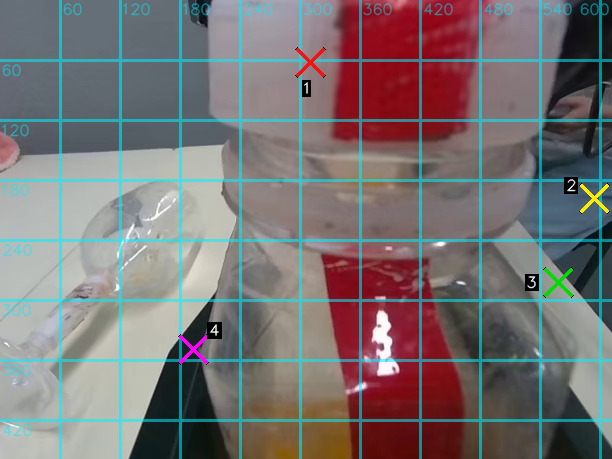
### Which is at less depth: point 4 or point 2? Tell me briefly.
Of point 4 and point 2, the camera is closer to point 4.

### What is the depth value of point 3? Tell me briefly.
The distance from the camera to point 3 is 12.4 inches.

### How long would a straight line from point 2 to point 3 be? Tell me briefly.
Measured in 3D, the distance from point 2 to point 3 is 29.6 inches.

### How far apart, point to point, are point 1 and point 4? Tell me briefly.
The actual distance between point 1 and point 4 is close to 3.0 inches.

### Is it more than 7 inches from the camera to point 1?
No.

